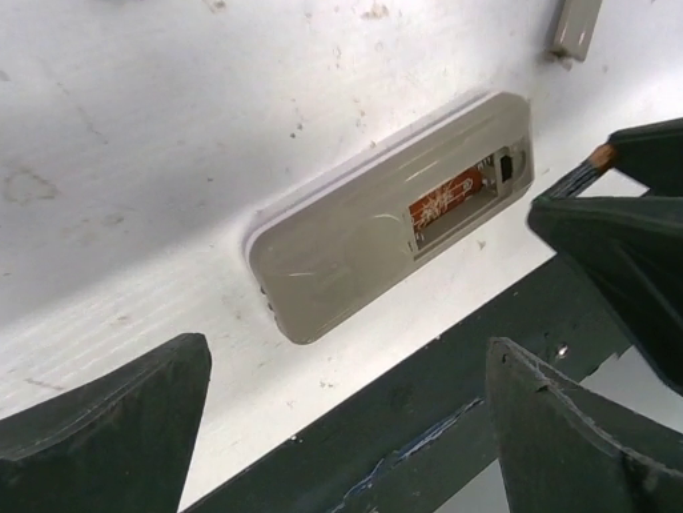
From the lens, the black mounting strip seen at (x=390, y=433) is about 0.30 m away.
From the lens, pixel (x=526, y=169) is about 0.24 m away.
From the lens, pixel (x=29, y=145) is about 0.16 m away.
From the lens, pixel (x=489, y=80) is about 0.24 m away.
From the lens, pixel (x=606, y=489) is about 0.07 m away.
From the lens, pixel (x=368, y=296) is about 0.22 m away.
